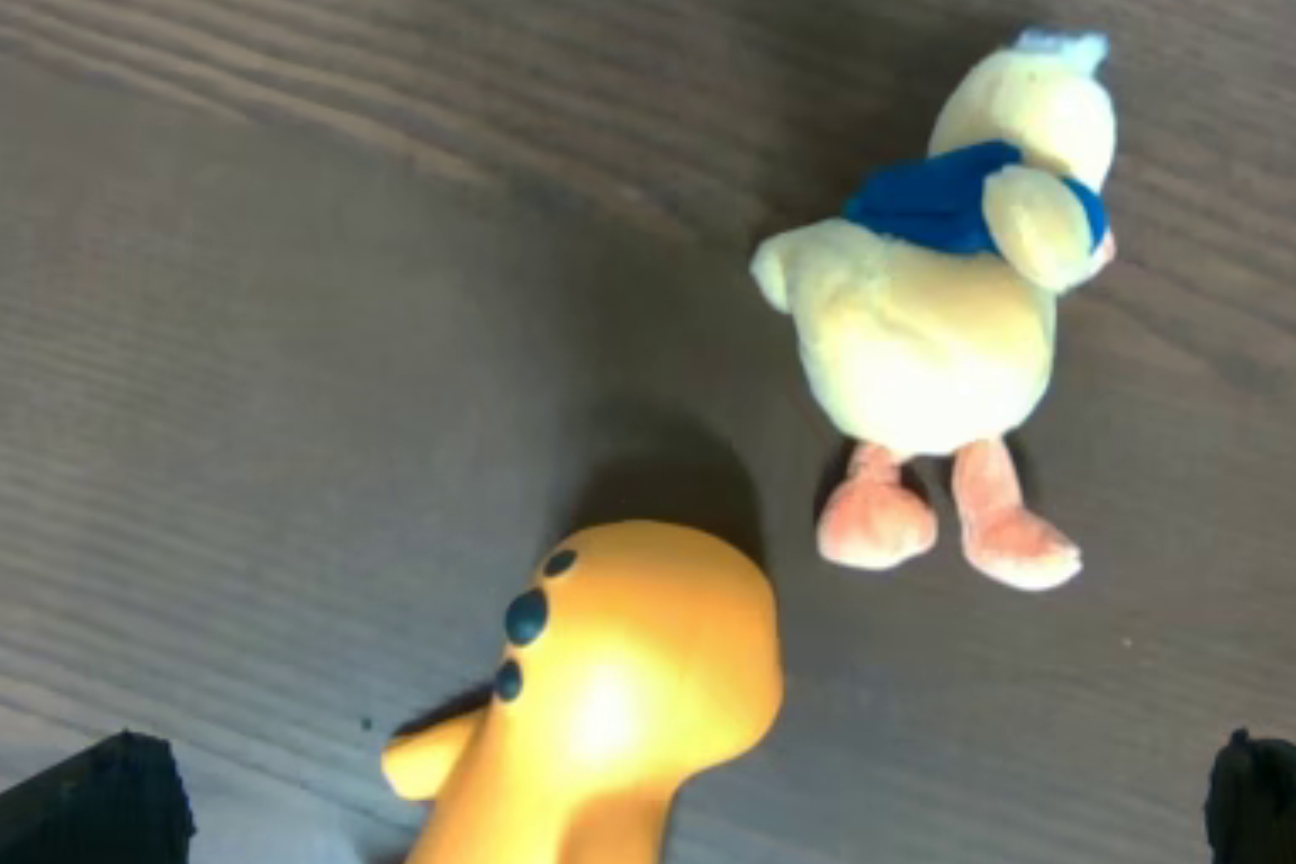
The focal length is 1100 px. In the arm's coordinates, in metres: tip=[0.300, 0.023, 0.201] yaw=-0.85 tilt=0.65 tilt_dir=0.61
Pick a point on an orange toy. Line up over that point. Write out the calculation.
Orange toy: at (582, 784)
Where the gripper would land: (627, 687)
Gap right in the picture ≈ -0.009 m
Gap up in the picture ≈ -0.021 m
Picture right, in the arm's axes = (cos(yaw), sin(yaw)) = (cos(-0.85), sin(-0.85)) = (0.660, -0.751)
Picture up, in the arm's axes = (-sin(yaw), cos(yaw)) = (0.751, 0.660)
Move = gap right · picture right + gap up · picture up = -0.009 · (0.660, -0.751) + (-0.021) · (0.751, 0.660) = (-0.022, -0.007) m
New position = tip + move = (0.300, 0.023) + (-0.022, -0.007) = (0.278, 0.016) m
Length of the move = √((-0.022)² + (-0.007)²) = 0.023 m
Lined up already (within 0.02 m)? 0.023 ≥ 0.02, so no
